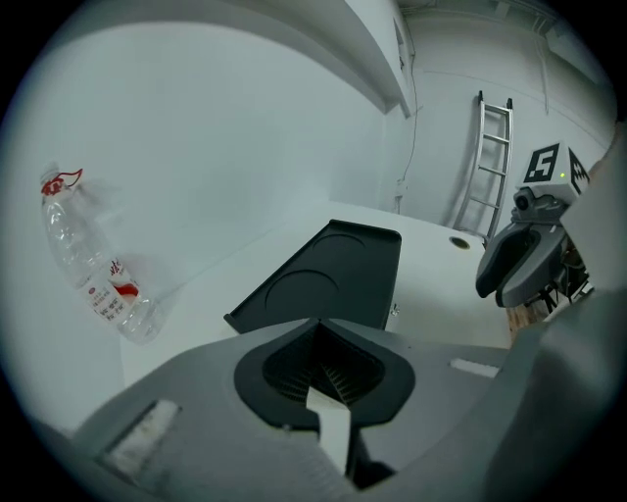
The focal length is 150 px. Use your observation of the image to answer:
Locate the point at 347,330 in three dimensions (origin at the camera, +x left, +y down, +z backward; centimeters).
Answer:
(-2.1, 5.1, -8.5)

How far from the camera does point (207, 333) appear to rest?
178 millimetres

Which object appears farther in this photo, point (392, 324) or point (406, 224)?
point (406, 224)

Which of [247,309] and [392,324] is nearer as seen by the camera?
[247,309]

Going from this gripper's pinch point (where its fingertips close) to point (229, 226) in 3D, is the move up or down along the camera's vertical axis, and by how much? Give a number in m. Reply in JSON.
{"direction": "up", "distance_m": 0.105}

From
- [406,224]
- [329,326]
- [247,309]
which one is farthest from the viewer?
[406,224]

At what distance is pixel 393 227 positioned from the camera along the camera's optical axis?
403mm

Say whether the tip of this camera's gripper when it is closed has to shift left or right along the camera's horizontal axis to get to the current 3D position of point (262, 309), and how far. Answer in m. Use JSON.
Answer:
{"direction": "left", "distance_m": 0.063}

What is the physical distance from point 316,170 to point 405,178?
1.518 metres

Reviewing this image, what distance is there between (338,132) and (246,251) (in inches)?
22.77

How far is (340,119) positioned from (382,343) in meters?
0.728

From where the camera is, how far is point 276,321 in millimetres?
135

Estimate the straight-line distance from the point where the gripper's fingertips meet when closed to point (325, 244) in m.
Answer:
0.138

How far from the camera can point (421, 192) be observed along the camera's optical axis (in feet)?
4.874

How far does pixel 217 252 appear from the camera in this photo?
30.4 centimetres

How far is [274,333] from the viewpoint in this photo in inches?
3.15

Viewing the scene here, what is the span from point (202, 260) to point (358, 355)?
34.4 centimetres

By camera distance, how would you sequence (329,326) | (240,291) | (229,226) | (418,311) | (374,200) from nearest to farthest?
1. (329,326)
2. (418,311)
3. (240,291)
4. (229,226)
5. (374,200)

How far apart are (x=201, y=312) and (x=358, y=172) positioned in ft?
2.999

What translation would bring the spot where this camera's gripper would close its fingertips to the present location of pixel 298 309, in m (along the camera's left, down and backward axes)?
(0.025, 0.008, -0.035)

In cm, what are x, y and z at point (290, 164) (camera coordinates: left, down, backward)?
(7.0, -24.8, -39.2)

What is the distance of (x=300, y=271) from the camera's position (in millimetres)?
187

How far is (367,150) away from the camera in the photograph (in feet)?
2.631

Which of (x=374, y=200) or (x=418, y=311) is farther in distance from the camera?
(x=374, y=200)

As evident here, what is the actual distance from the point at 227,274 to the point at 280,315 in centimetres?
20.6

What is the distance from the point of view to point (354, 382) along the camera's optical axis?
6.7cm

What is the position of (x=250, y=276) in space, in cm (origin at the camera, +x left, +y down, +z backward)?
(12.8, 5.3, -27.9)
